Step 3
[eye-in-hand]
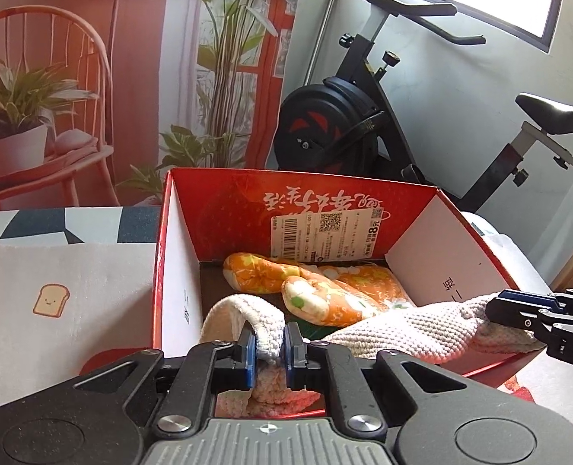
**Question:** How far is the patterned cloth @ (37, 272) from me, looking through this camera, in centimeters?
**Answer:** 30.5 centimetres

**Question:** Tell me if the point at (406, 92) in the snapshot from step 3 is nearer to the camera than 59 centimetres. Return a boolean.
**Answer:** false

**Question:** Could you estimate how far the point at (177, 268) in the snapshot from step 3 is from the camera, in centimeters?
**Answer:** 23.7 centimetres

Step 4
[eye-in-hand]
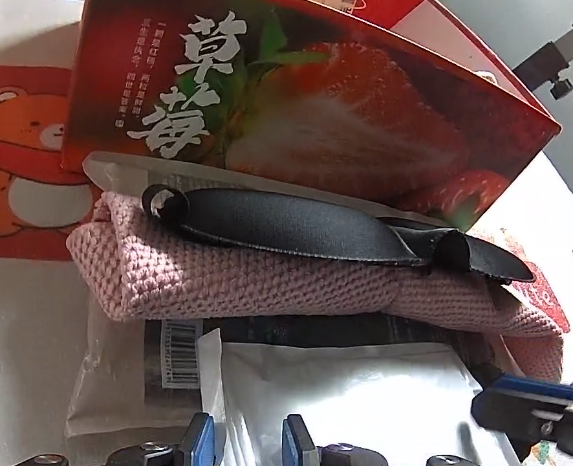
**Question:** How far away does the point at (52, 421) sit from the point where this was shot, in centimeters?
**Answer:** 16.5 centimetres

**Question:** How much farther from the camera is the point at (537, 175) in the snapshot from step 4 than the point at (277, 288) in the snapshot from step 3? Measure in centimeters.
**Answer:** 32.1 centimetres

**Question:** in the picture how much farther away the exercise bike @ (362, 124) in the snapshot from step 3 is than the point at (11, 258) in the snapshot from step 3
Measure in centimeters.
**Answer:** 70.5 centimetres

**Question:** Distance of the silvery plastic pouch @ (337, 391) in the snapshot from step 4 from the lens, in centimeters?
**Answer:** 19.0 centimetres

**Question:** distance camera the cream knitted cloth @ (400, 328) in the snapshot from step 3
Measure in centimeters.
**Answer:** 18.9 centimetres

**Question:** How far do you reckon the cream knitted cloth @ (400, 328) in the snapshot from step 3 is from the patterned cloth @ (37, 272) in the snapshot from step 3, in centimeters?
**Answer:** 39.1 centimetres

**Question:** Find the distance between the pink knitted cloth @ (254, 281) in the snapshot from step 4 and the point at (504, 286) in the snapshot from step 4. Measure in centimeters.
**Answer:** 16.6 centimetres

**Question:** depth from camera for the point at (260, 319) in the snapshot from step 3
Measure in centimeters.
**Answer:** 14.3 centimetres

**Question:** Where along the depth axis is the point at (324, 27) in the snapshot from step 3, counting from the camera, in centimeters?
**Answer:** 122.8 centimetres

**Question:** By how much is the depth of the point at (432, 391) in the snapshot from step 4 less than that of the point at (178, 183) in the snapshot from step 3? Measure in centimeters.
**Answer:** 7.5 centimetres

